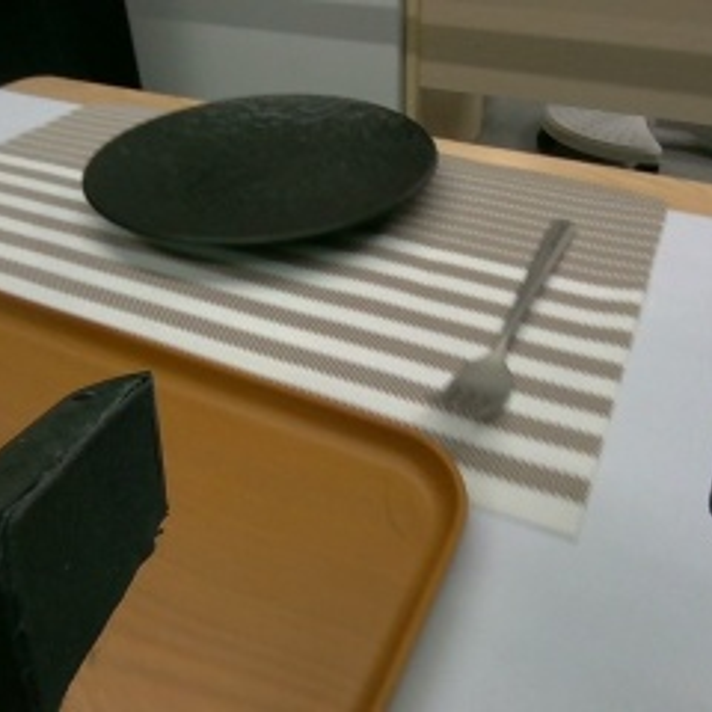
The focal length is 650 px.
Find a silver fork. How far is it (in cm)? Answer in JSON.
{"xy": [473, 396], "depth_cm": 25.5}
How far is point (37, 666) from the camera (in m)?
0.063
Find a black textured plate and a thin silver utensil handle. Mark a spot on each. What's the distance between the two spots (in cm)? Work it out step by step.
Black textured plate: at (280, 167), depth ≈ 40.6 cm
Thin silver utensil handle: at (562, 229), depth ≈ 35.5 cm
Offset in the image plane ≈ 17.0 cm
Depth offset = 40.6 − 35.5 = 5.1 cm
Distance = √(offset in the image plane² + depth offset²) = √(17.0² + 5.1²) = 17.7 cm
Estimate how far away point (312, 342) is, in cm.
28.4
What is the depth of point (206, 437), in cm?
23.7
